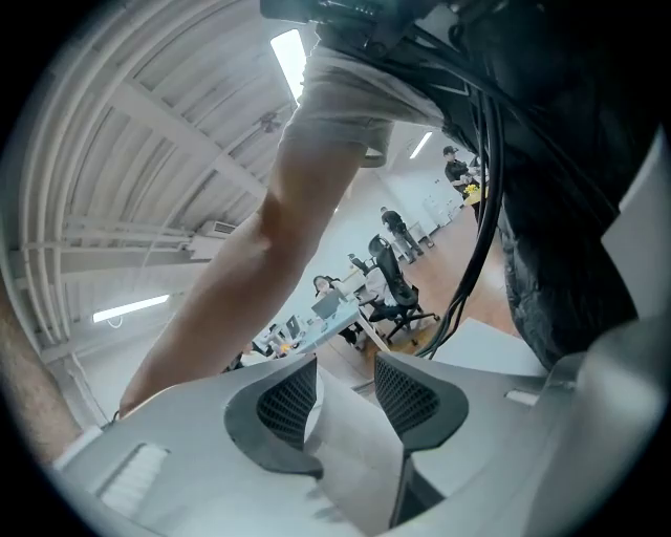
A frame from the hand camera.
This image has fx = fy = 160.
Next, the distance between point (341, 345) and point (298, 331). In cm, please. A rough figure will do. Answer: I'd say 107 centimeters.
Next, the distance between point (431, 276) and point (234, 153). In cm, please. A rough figure will do. Answer: I'd say 343 centimeters.
Next, the distance between point (405, 314) and point (327, 349). In cm, please. A rough figure will do. Answer: I'd say 179 centimeters.
Point (437, 198) is how far from the camera in cm? A rough figure will do. Answer: About 418 centimeters.
Give the depth of point (327, 349) relative to the camera. In cm, please. A rough figure will do. Answer: Looks like 281 centimeters.
what is distance of point (341, 345) to the camera
In cm, please. A rough figure will do. Answer: 262 centimeters from the camera.
